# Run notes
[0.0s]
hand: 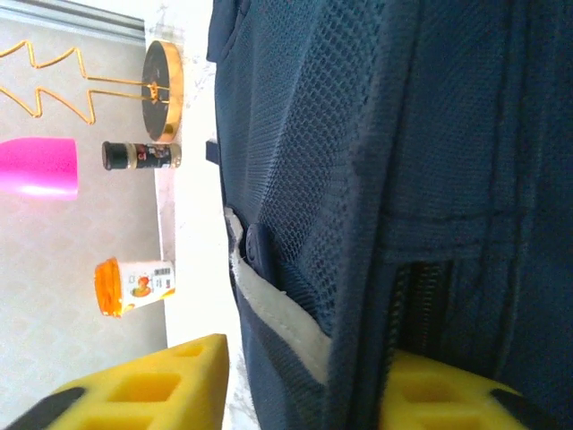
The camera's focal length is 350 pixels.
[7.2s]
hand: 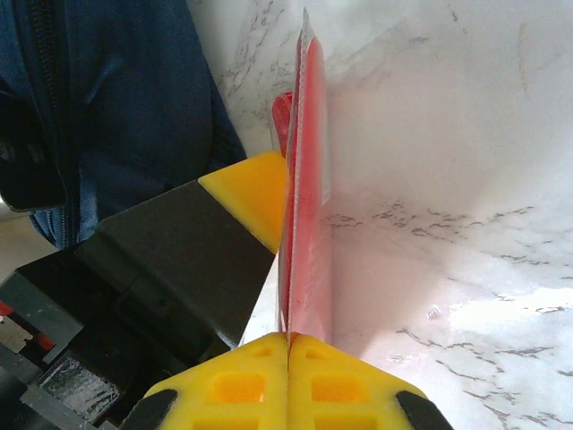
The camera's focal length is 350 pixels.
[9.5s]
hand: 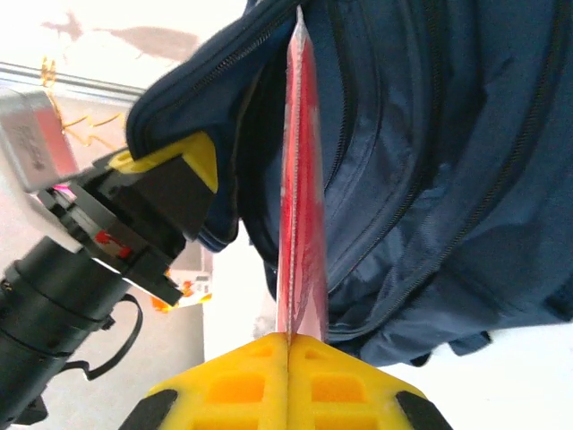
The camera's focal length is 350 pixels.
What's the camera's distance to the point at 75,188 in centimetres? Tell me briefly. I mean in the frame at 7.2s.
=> Maybe 15.4 cm.
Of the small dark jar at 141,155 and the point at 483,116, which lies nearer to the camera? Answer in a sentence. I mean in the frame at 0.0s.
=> That would be the point at 483,116.
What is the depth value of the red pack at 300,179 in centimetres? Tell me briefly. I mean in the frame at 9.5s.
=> Depth: 11.6 cm.
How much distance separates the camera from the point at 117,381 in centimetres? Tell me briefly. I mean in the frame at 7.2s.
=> Around 9.5 cm.
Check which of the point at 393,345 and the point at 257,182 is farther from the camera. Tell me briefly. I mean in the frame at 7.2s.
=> Looks like the point at 393,345.
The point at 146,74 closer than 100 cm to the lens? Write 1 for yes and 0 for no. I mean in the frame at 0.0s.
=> 1
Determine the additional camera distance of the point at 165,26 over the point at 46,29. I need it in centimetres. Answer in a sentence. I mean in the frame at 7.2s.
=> The point at 165,26 sits 2.4 cm further back.
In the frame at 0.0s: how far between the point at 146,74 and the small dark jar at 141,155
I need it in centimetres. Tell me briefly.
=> Estimated: 17.2 cm.
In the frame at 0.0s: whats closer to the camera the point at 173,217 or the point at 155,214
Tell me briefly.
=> The point at 173,217, I think.
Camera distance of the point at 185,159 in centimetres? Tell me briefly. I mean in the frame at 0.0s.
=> 52.9 cm.
